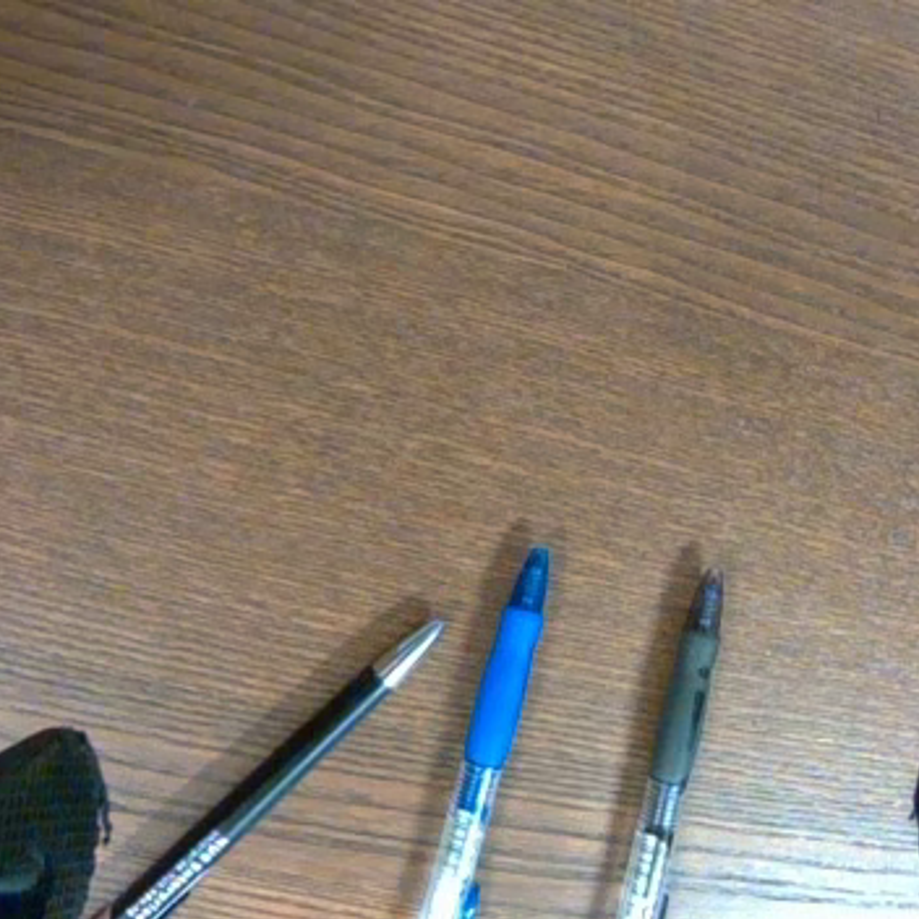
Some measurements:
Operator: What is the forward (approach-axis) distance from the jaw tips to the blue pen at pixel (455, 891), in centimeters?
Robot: about 8 centimeters
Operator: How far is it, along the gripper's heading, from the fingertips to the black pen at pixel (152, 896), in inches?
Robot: about 3 inches
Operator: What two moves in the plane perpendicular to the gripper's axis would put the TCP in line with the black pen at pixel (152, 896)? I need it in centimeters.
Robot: left: 9 centimeters, then down: 11 centimeters
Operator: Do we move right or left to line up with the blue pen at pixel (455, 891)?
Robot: left
